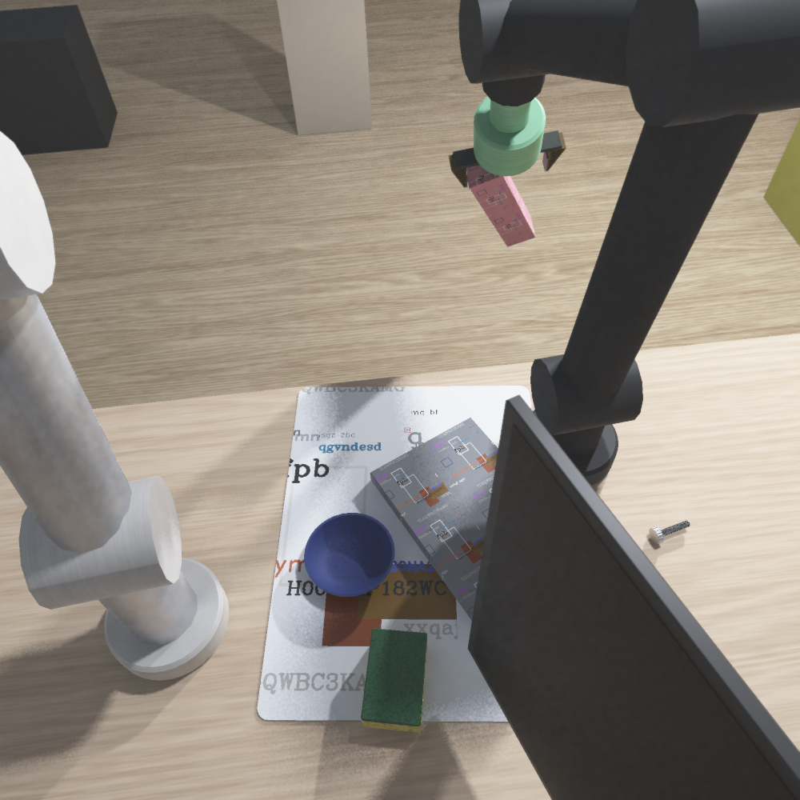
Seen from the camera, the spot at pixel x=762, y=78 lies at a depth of 393mm.
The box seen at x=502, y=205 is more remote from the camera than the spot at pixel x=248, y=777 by 296mm.
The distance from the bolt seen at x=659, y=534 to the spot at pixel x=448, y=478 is 246mm.
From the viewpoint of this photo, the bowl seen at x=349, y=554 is 775mm away.
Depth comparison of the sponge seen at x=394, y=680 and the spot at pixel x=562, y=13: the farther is the sponge seen at x=394, y=680.
